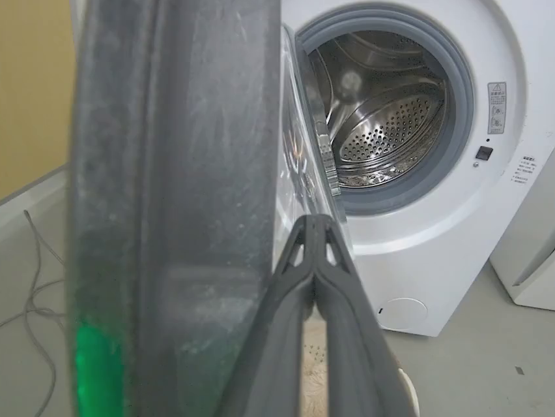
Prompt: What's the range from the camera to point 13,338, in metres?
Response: 0.681 m

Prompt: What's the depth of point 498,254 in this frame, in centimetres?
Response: 95.2 cm

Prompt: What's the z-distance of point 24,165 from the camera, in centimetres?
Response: 96.6 cm

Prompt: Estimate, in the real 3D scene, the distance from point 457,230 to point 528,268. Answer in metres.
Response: 0.491 m

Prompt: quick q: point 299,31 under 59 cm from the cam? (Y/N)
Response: Y

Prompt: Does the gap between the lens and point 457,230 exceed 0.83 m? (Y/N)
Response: N

